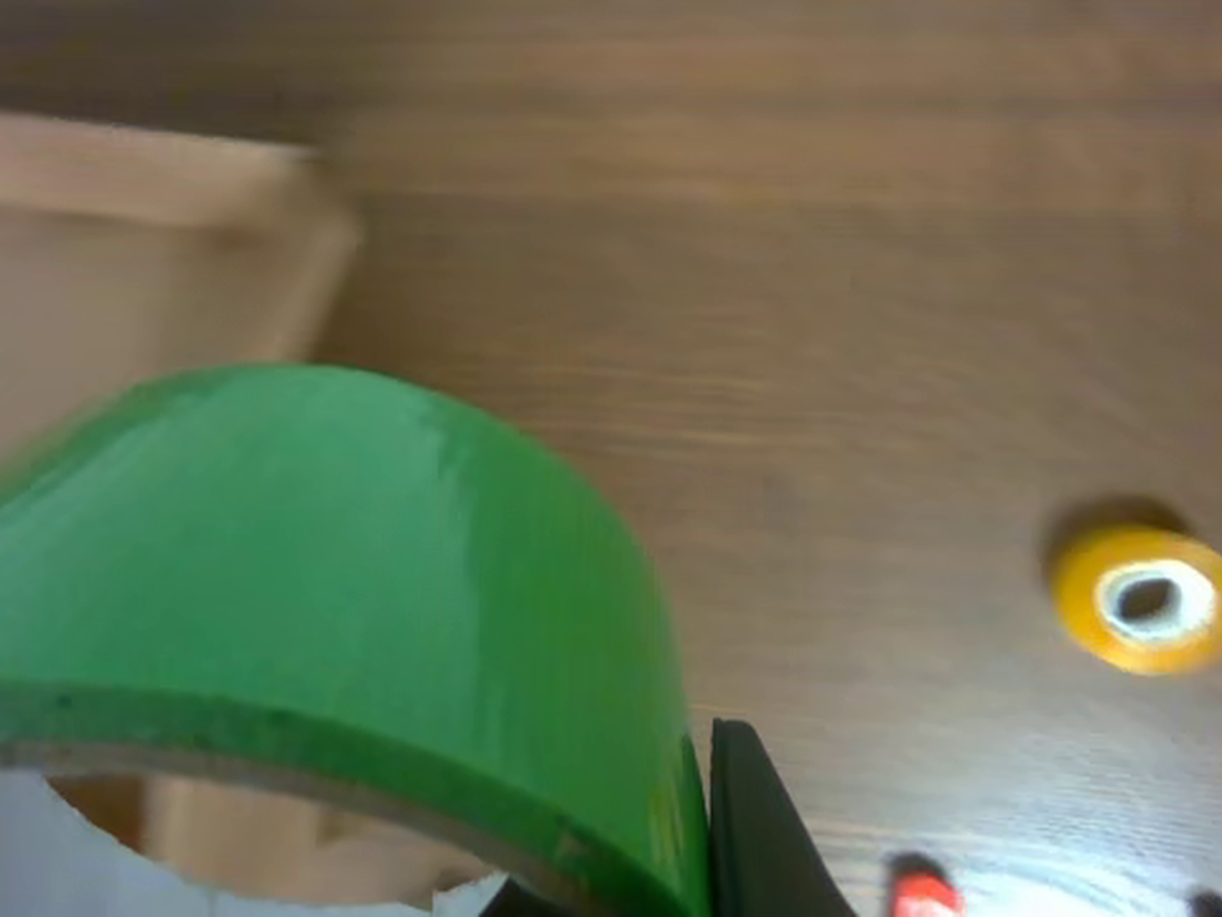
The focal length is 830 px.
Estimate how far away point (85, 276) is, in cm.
30.8
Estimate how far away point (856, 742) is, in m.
0.332
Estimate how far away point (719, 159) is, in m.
0.328
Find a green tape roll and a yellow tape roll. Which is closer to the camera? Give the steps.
Green tape roll: pixel (334, 676), depth ~ 5.9 cm
Yellow tape roll: pixel (1149, 594), depth ~ 31.3 cm
Compare the depths: 5.9 < 31.3
Closer to the camera: green tape roll
